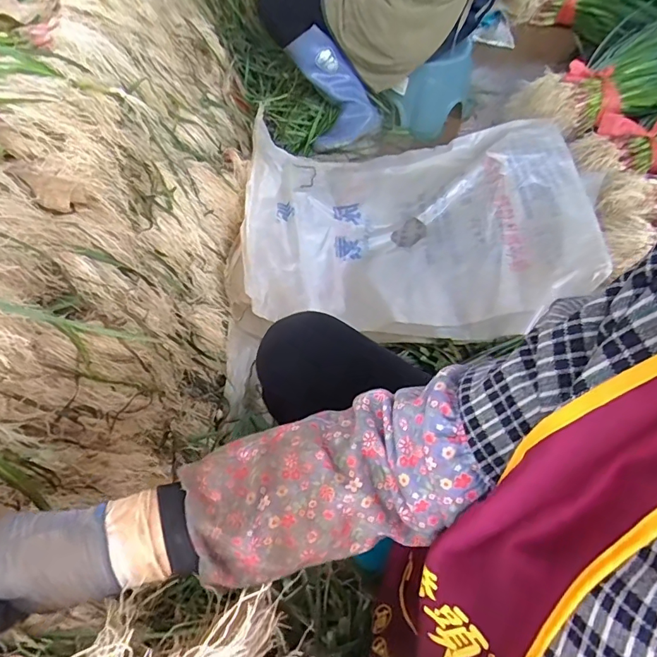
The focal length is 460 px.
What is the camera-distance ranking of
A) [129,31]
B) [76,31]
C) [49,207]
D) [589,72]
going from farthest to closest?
[589,72] > [129,31] > [76,31] > [49,207]

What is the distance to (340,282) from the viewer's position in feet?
3.61

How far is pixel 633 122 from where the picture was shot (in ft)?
4.06

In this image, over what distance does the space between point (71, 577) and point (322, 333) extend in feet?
1.05

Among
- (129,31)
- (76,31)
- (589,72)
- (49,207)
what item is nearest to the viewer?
(49,207)

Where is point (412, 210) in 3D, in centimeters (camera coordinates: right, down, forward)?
(21.7, -30.7, 120.4)

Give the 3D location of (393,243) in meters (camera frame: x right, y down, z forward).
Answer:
(0.165, -0.216, 1.180)

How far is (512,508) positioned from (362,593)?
499 millimetres

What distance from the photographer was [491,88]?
165.8 cm

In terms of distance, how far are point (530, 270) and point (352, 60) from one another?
2.632 feet

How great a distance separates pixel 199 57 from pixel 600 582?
1328 mm

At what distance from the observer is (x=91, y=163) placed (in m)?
0.63

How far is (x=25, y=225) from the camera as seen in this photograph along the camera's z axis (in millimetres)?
512

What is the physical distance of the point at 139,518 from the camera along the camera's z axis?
317 mm

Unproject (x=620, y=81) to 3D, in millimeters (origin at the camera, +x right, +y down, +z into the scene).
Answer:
(835, -708, 1329)

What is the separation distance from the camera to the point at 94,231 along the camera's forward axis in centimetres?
62.8

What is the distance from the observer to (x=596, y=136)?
4.106 feet

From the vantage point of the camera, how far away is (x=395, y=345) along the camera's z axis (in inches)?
39.59

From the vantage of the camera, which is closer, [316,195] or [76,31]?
[76,31]

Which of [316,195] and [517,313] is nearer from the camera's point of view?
[517,313]

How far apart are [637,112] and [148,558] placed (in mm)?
1564

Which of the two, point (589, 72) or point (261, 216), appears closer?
point (261, 216)

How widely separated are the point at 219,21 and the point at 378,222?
31.77 inches
